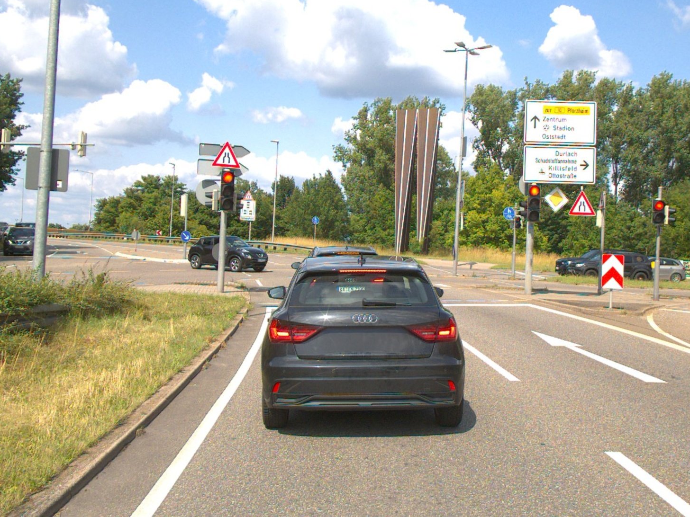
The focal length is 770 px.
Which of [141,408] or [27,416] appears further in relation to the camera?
[141,408]

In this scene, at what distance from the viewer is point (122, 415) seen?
6.35m

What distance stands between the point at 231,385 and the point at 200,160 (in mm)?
14935

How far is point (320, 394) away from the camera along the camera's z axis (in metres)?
6.05

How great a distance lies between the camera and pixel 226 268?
35.2m

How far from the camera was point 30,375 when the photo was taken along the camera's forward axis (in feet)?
24.8

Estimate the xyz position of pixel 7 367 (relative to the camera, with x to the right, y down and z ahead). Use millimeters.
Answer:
(-3324, 1023, 7677)

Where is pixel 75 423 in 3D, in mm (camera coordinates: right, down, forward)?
(-2031, 1184, 5871)

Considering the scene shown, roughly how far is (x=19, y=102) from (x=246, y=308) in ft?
149

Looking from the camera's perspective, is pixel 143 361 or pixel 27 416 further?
pixel 143 361

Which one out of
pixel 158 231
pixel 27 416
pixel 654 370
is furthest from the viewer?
pixel 158 231

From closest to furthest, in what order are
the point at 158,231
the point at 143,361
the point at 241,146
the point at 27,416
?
the point at 27,416
the point at 143,361
the point at 241,146
the point at 158,231

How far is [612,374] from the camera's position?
9.25m

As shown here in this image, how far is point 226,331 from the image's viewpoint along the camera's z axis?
42.6 ft

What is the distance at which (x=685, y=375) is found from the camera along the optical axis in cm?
928

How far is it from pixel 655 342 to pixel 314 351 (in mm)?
8174

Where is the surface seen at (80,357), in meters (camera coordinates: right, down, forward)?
(-3.05, 1.09, 8.96)

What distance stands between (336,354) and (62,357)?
4.09 meters

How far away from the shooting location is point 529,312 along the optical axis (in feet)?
56.9

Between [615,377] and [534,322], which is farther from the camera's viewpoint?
[534,322]

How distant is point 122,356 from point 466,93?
2874 centimetres

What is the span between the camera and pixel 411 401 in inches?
237

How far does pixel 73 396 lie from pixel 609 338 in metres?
9.12
